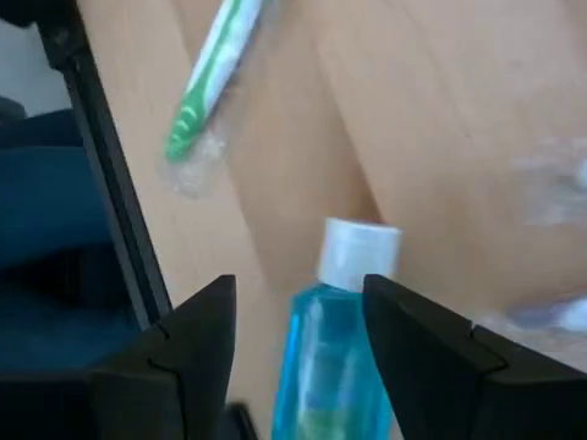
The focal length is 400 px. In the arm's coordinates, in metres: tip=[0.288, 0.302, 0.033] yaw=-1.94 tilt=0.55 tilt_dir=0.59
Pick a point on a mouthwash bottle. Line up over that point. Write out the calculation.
Mouthwash bottle: pixel (334, 330)
Spot straight below the gripper: (318, 279)
Error right in the picture ≈ 0.005 m
Error up in the picture ≈ -0.016 m
Picture right, in the arm's axes = (cos(yaw), sin(yaw)) = (cos(-1.94), sin(-1.94)) = (-0.361, -0.933)
Picture up, in the arm's axes = (-sin(yaw), cos(yaw)) = (0.933, -0.361)
Move = error right × picture right + error up × picture up = 0.005 × (-0.361, -0.933) + (-0.016) × (0.933, -0.361) = (-0.017, 0.001) m
New position = tip + move = (0.288, 0.302) + (-0.017, 0.001) = (0.271, 0.303) m
Length of the move = √((-0.017)² + 0.001²) = 0.017 m
Lined up to begin with (within 0.02 m)? 0.017 < 0.02, so yes
